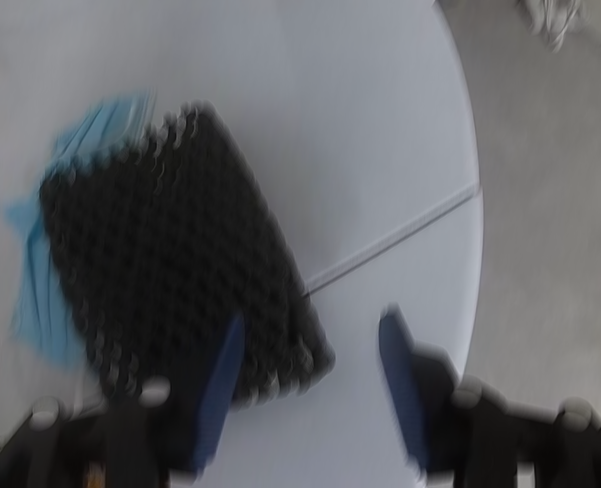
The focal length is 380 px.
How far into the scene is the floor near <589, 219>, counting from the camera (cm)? The floor near <589, 219> lies at roughly 84.3 centimeters from the camera.
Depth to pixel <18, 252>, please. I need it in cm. Seen from the camera, pixel <18, 252> lies at a depth of 18.9 centimeters.
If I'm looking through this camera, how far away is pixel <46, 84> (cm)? Measured from the camera, pixel <46, 84> is 24.1 centimeters away.
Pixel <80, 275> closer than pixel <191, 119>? yes
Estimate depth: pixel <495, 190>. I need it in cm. From the lens, pixel <495, 190> is about 91.7 centimeters away.
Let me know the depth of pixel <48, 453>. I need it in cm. By my estimate, pixel <48, 453> is 5.5 centimeters from the camera.
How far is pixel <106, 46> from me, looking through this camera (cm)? Along the camera's viewing axis, pixel <106, 46> is 24.0 centimeters out.
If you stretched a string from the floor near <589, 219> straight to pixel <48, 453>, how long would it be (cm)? In the real scene, the floor near <589, 219> and pixel <48, 453> are separated by 116.9 centimeters, point to point.
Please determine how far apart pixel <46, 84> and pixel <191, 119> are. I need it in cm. distance from pixel <46, 84> to pixel <191, 119> is roughly 19.4 centimeters
